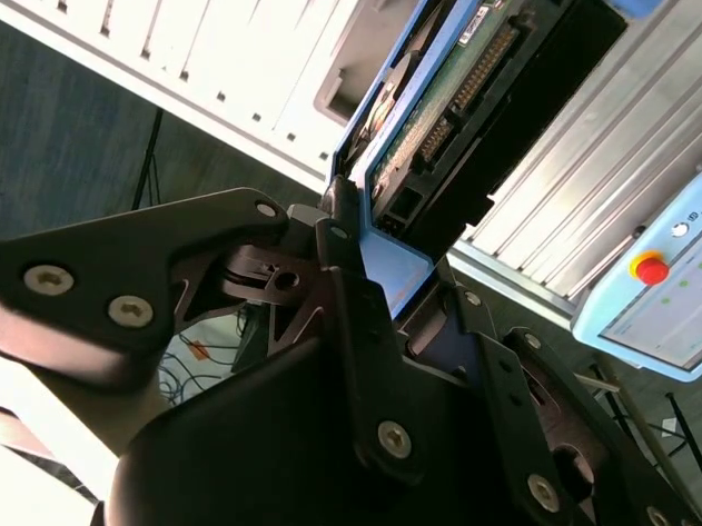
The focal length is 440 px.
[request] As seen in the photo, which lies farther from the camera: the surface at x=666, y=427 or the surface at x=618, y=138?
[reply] the surface at x=666, y=427
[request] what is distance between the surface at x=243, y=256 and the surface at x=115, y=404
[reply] 4.4 cm
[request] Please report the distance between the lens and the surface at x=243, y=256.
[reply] 10.3 cm
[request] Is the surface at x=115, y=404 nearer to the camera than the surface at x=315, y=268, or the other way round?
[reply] the surface at x=115, y=404
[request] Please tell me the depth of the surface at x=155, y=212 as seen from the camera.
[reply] 9.0 cm
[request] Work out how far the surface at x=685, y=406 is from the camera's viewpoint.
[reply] 185.0 cm
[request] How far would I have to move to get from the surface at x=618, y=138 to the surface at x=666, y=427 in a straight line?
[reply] 198.9 cm
